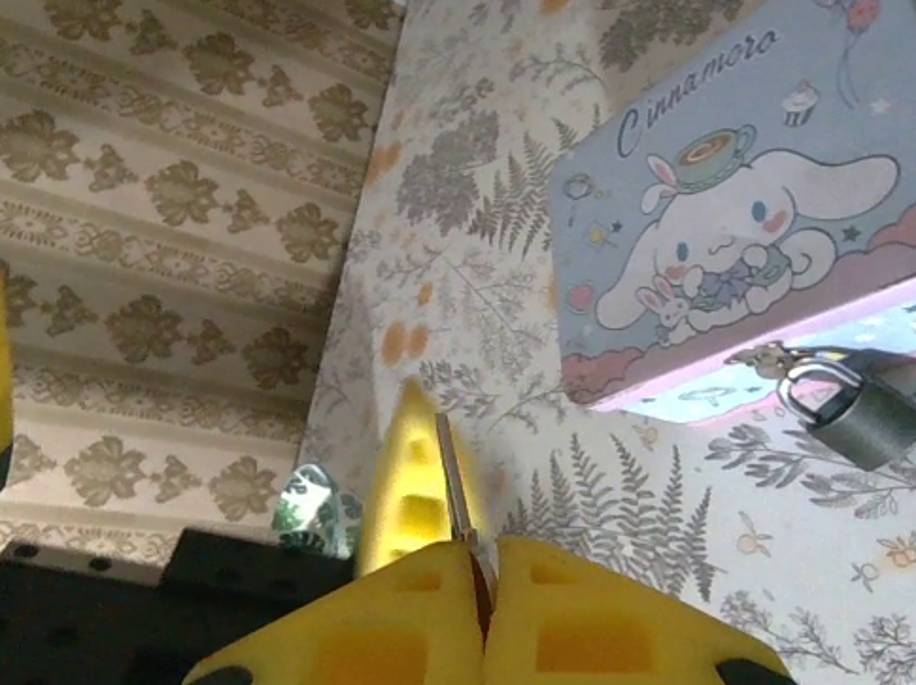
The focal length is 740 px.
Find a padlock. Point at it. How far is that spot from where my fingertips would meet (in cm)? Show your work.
Where the fingertips would meet: at (481, 580), depth: about 9.3 cm
Padlock: at (867, 421), depth: about 26.1 cm
Ahead = object depth - fingertip depth = 26.1 - 9.3 = 16.8 cm
Right of the fingertips: about 14.0 cm
Down from the fingertips: about 0.8 cm
Distance = sqrt(ahead^2 + right^2 + down^2) = sqrt(16.8^2 + 14.0^2 + 0.8^2) = 21.9 cm
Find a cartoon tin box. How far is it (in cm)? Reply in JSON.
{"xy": [820, 185], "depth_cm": 24.2}
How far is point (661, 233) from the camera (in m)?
0.297
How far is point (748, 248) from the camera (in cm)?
26.1
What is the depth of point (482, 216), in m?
0.558
